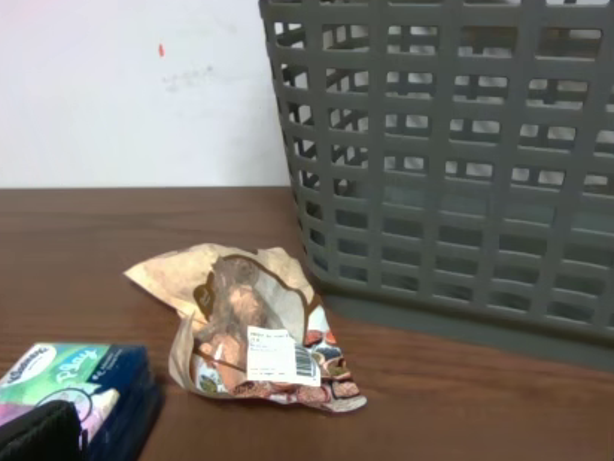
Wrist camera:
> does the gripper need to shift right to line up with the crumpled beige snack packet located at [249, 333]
no
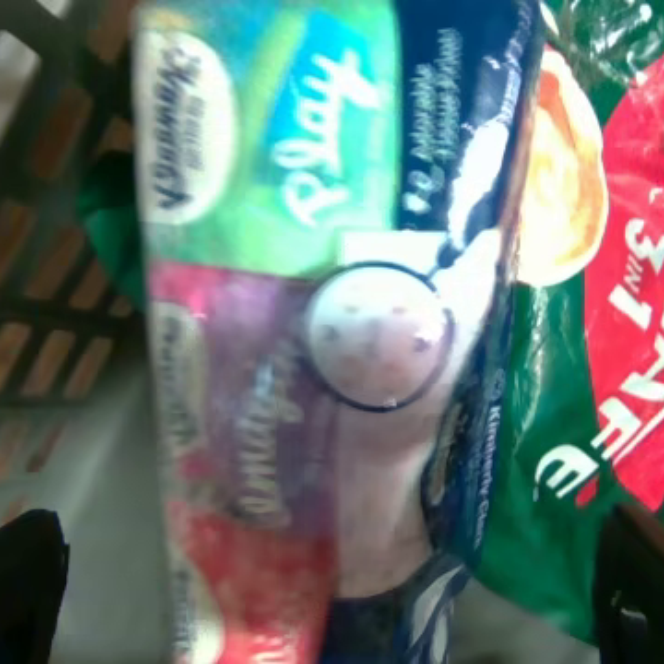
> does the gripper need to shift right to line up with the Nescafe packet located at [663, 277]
yes
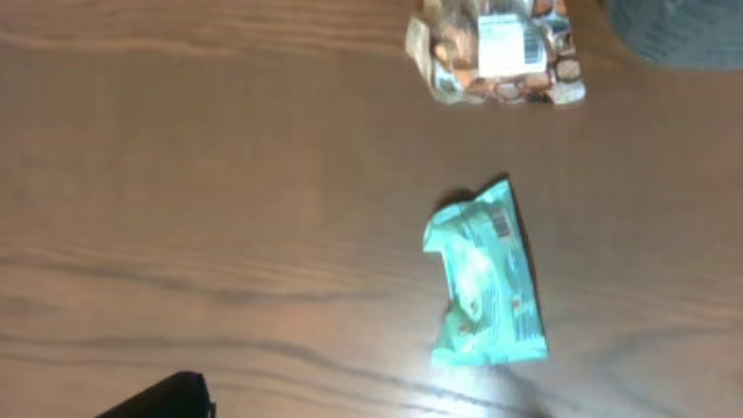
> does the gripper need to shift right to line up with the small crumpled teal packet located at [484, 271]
yes
